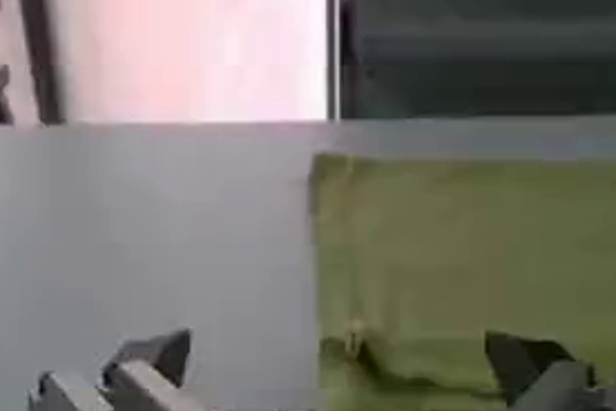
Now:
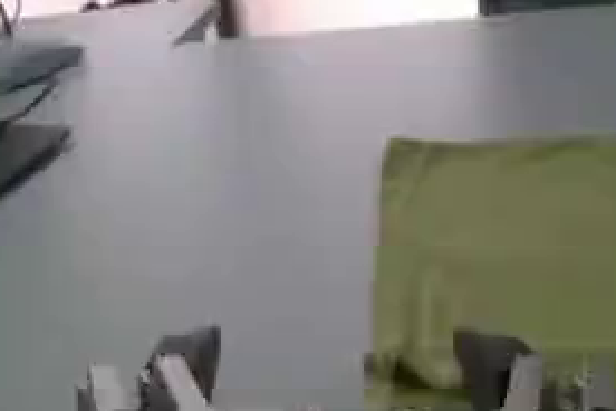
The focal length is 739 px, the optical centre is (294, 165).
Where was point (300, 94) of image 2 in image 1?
[88, 228]
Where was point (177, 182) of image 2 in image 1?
out of view
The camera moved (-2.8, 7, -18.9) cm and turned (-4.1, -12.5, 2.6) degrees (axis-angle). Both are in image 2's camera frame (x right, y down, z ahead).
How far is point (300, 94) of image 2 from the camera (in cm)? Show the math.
Match in image 1: (88, 228)
Lens distortion: small
Corrected for the turn = (88, 228) rotated by (4.1, 12.5, -2.6) degrees = (256, 179)
Disparity in y = 179 - 94 = 85 px
Pixels from centre = 179 - 165 = 14 px
Depth = (focal length * move down - pixels from centre * move ahead) / disparity = (739 * 7 - 14 * (-18.9)) / 85 = (5173 - (-264.6)) / 85 = 5437.6 / 85 = 64.0 cm
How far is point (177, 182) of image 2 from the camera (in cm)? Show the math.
Match in image 1: out of view, so can't triangulate
Depth ≈ 53.1 cm
